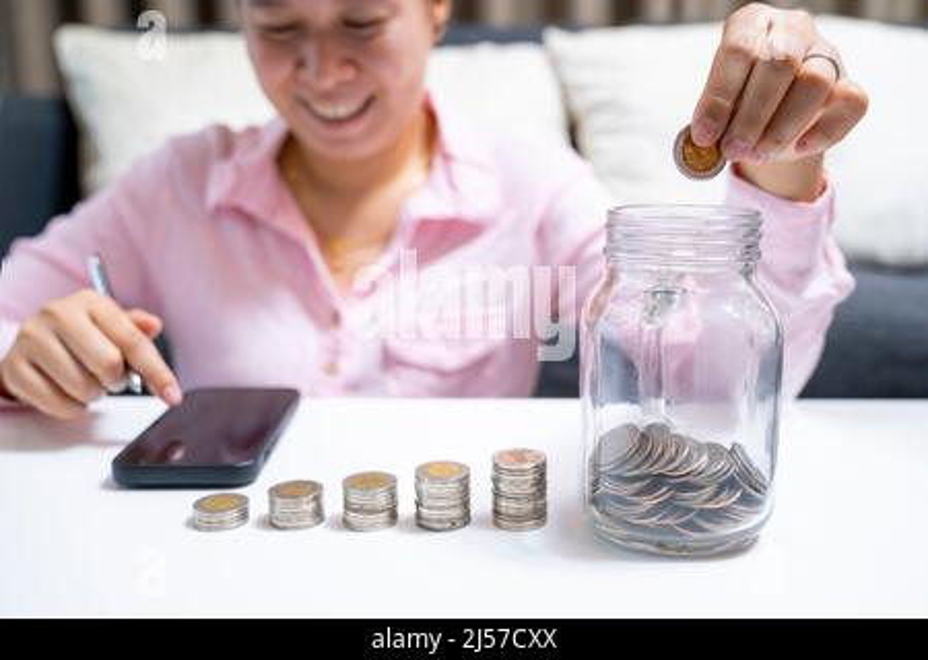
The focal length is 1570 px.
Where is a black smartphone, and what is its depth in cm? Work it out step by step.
Position in the image: (209, 440)
Edge pixels: (114, 477), (297, 405)
Size in pixels = sqrt((297 - 114)**2 + (477 - 405)**2) = 197 px
True size ~ 10.7 cm
Distance = focal length * true size / size in pixels = 1570 * 10.7 / 197 = 85.3 cm
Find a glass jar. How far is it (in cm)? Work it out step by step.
Position in the image: (681, 384)
Edge pixels: (677, 553), (681, 207)
Size in pixels = sqrt((681 - 677)**2 + (553 - 207)**2) = 346 px
True size ~ 17.0 cm
Distance = focal length * true size / size in pixels = 1570 * 17.0 / 346 = 77.1 cm
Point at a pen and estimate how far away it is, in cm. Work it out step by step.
Position in the image: (108, 291)
Edge pixels: (91, 256), (139, 392)
Size in pixels = sqrt((139 - 91)**2 + (392 - 256)**2) = 144 px
True size ~ 9.1 cm
Distance = focal length * true size / size in pixels = 1570 * 9.1 / 144 = 99.2 cm
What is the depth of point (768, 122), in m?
0.75
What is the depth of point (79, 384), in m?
0.90
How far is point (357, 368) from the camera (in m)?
1.06
